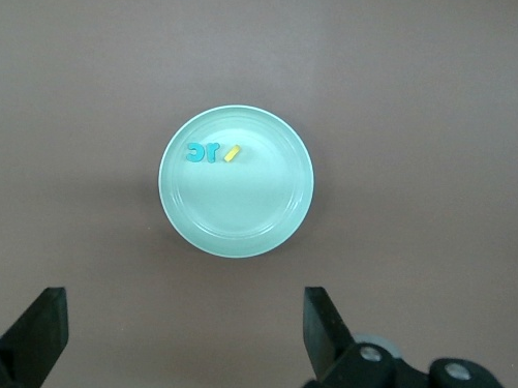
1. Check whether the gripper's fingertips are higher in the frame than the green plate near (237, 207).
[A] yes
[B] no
B
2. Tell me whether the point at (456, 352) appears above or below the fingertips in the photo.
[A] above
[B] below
B
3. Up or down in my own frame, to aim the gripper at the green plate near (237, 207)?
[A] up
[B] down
B
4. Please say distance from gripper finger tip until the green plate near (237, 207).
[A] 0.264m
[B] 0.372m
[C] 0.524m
B
